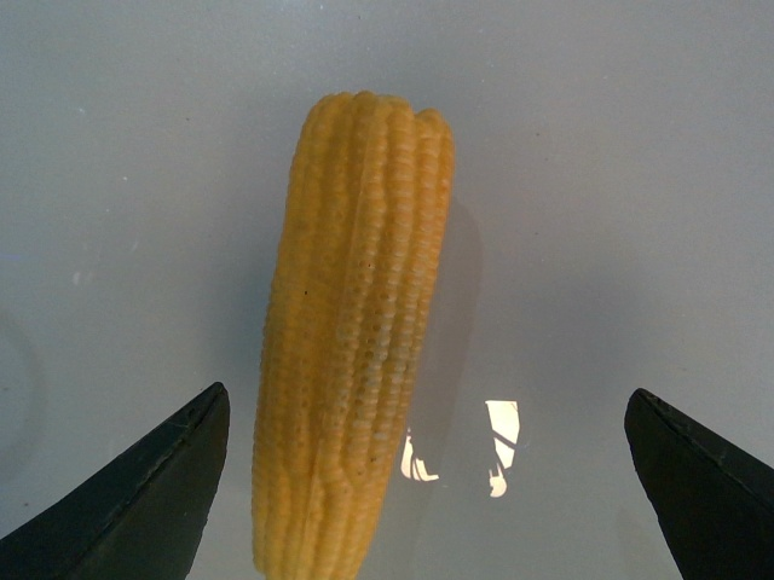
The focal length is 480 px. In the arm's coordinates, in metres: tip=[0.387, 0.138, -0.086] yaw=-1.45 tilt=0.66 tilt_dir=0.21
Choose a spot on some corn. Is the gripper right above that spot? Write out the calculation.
Corn: at (357, 326)
Where the gripper would land: (422, 390)
Error right in the image ~ -0.018 m
Error up in the image ~ 0.018 m
Image right, in the arm's axes = (cos(yaw), sin(yaw)) = (cos(-1.45), sin(-1.45)) = (0.121, -0.993)
Image up, in the arm's axes = (-sin(yaw), cos(yaw)) = (0.993, 0.121)
Move = error right * image right + error up * image up = -0.018 * (0.121, -0.993) + 0.018 * (0.993, 0.121) = (0.016, 0.020) m
Target = tip + move = (0.387, 0.138) + (0.016, 0.020) = (0.403, 0.158) m
Distance to move = sqrt(0.016**2 + 0.020**2) = 0.026 m
Lined up (within 0.02 m)? 0.026 >= 0.02, so no
